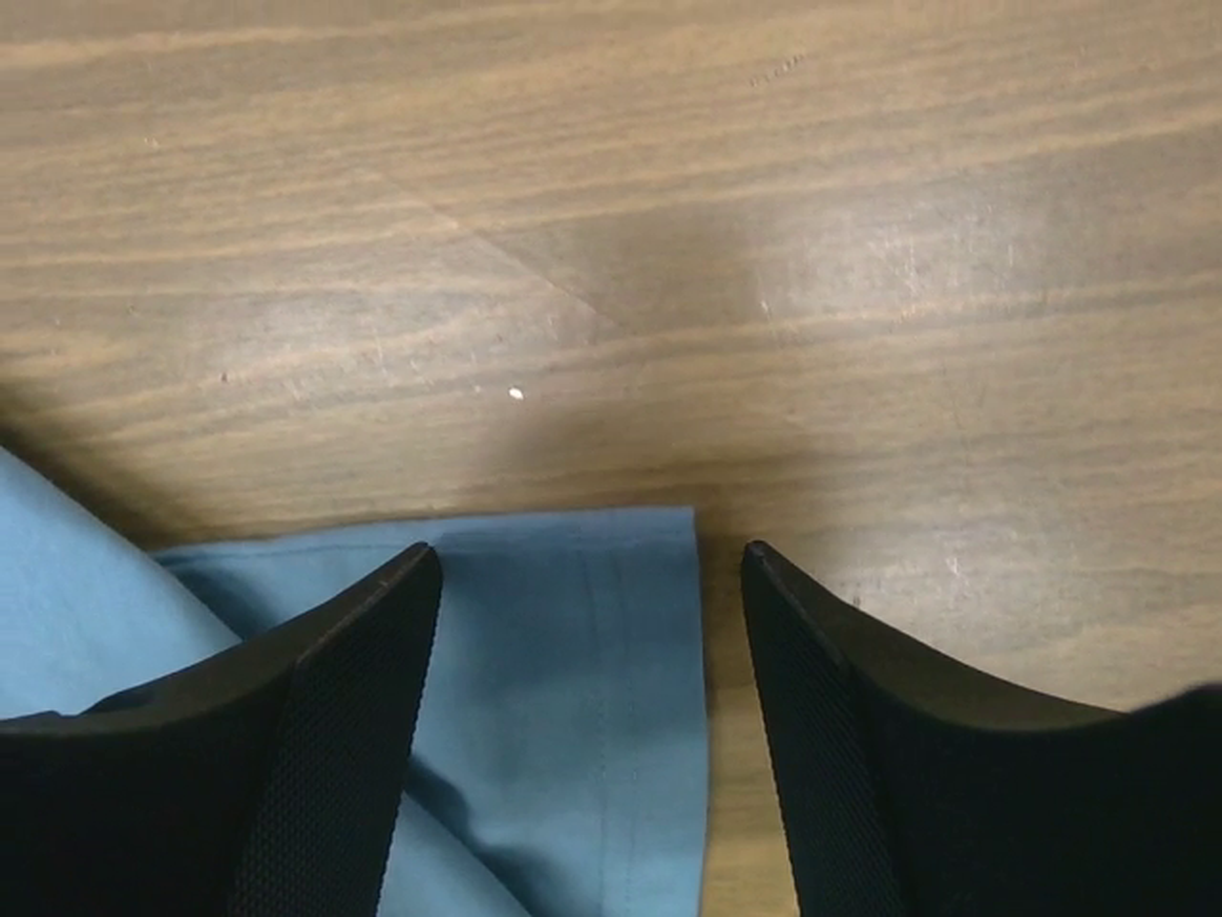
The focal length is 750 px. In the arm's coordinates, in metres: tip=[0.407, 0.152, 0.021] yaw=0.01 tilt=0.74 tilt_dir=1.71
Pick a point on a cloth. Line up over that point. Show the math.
Cloth: at (558, 788)
Going straight down, the gripper lands at: (589, 554)
Offset right in the image: about -0.009 m
Offset up in the image: about -0.054 m
Image right, in the arm's axes = (cos(yaw), sin(yaw)) = (cos(0.01), sin(0.01)) = (1.000, 0.010)
Image up, in the arm's axes = (-sin(yaw), cos(yaw)) = (-0.010, 1.000)
Move = offset right * image right + offset up * image up = -0.009 * (1.000, 0.010) + (-0.054) * (-0.010, 1.000) = (-0.008, -0.054) m
Target = tip + move = (0.407, 0.152) + (-0.008, -0.054) = (0.399, 0.098) m
Length of the move = sqrt((-0.008)^2 + (-0.054)^2) = 0.055 m
Lined up to begin with (within 0.02 m)? 0.055 >= 0.02, so no
